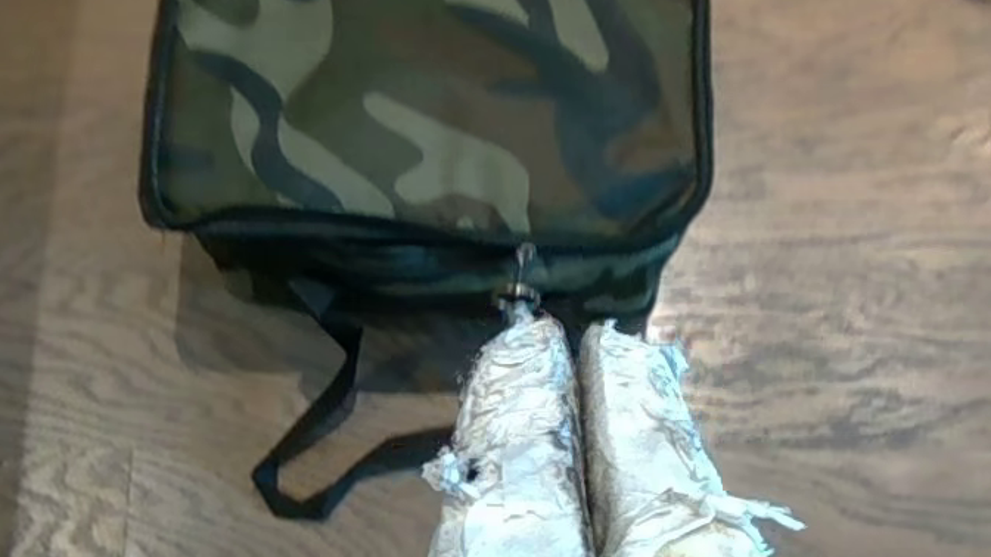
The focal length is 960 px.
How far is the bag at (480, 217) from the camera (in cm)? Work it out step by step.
Physical span ≈ 29.8 cm
Edges: (146, 217), (693, 217)
Span in pixels = 693 - 146 = 547 px
Distance = focal length · physical span / span in pixels = 960 · 29.8 / 547 = 52.3 cm
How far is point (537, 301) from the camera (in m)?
0.550
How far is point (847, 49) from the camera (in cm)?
71.1
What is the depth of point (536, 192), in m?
0.513
